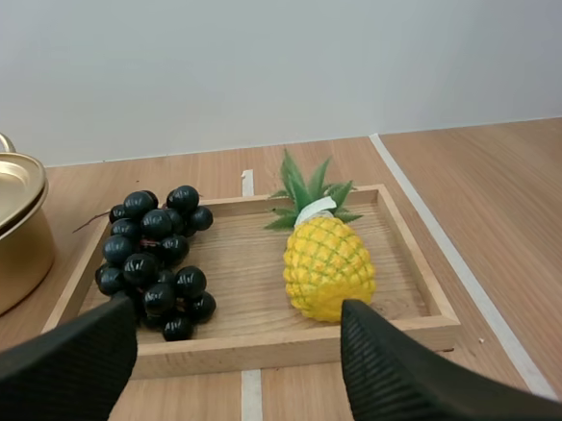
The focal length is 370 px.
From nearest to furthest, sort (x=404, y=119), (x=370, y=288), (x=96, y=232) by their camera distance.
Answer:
(x=370, y=288) → (x=96, y=232) → (x=404, y=119)

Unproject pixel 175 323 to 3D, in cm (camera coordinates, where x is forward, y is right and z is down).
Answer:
(23.3, -6.6, 7.1)

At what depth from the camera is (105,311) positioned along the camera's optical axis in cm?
9.8

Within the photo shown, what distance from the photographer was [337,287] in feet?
0.70

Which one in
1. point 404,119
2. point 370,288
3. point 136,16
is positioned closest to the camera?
point 370,288

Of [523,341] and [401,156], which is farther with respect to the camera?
[401,156]

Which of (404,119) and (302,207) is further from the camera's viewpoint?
(404,119)

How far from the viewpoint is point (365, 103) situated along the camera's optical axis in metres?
0.47

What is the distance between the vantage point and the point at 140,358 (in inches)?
8.61

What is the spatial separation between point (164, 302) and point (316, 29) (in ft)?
1.10

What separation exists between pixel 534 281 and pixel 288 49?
0.33m

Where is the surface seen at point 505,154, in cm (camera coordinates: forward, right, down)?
(42.7, 25.9, -6.5)

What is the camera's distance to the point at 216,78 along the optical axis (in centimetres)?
43.3

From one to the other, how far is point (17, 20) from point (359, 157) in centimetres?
39.1

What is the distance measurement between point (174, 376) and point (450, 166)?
35.0 cm

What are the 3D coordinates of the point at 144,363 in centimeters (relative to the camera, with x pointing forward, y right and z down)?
(22.1, -8.2, 9.2)

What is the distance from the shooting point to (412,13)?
16.13 inches

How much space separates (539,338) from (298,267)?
0.535ft

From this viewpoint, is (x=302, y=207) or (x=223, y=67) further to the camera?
(x=223, y=67)

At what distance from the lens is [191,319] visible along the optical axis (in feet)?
0.80

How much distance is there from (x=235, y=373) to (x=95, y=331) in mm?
157

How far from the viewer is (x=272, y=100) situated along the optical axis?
1.488 ft

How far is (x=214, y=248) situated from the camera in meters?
0.32
